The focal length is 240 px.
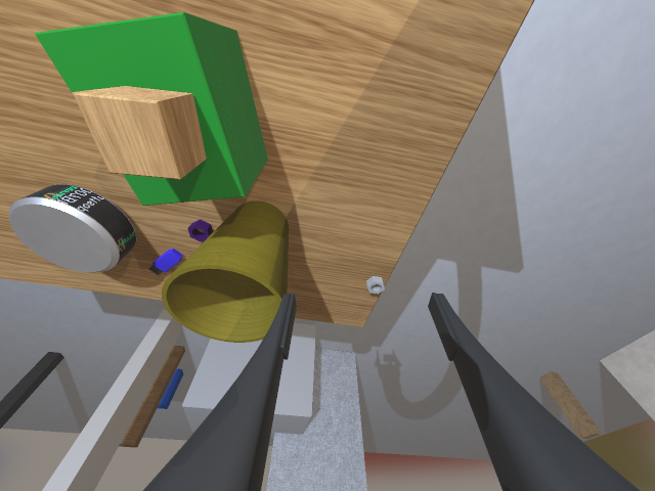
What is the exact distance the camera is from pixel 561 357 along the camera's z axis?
2.003 meters

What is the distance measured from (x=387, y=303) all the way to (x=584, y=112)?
1.260 metres

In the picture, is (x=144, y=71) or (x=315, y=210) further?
(x=315, y=210)

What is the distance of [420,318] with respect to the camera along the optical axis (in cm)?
168.9

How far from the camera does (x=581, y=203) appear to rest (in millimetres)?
1140

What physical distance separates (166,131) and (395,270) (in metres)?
1.406

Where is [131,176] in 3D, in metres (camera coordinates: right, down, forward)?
(-0.115, -0.041, 0.141)

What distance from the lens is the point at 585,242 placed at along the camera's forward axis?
1.282 meters

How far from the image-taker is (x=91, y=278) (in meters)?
0.298

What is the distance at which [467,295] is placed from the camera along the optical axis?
153.8 cm

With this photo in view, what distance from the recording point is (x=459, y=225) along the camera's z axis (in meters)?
1.219

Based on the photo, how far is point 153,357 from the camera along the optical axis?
4.707 feet

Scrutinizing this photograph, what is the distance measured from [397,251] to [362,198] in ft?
0.257

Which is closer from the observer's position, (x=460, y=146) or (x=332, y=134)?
(x=332, y=134)

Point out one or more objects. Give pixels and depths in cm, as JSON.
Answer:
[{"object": "plug", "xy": [166, 261], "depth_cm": 27.0}, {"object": "nut", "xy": [376, 287], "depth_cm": 30.0}, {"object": "box", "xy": [175, 68], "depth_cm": 11.0}, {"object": "can", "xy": [73, 228], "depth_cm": 21.1}, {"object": "cube", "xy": [143, 130], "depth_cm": 9.7}, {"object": "cup", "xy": [230, 293], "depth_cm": 21.5}]

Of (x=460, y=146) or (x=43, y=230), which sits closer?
(x=43, y=230)

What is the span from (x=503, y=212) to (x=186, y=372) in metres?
2.722

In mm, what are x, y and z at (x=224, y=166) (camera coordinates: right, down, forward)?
(-59, -45, 137)
